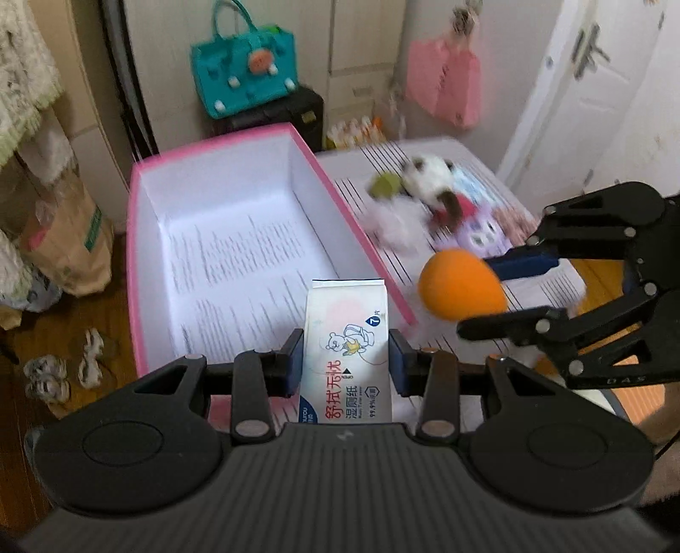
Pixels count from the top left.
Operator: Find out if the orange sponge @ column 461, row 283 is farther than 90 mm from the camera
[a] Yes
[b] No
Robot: [a] Yes
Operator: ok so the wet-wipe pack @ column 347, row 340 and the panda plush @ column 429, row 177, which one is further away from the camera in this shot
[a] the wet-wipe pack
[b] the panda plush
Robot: [b] the panda plush
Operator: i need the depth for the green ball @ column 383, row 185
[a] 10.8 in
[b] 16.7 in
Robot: [b] 16.7 in
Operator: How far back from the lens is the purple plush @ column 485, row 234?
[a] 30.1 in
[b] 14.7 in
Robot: [b] 14.7 in
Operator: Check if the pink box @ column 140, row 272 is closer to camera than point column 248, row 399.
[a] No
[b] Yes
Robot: [a] No
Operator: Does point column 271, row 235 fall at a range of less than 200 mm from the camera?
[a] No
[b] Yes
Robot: [a] No
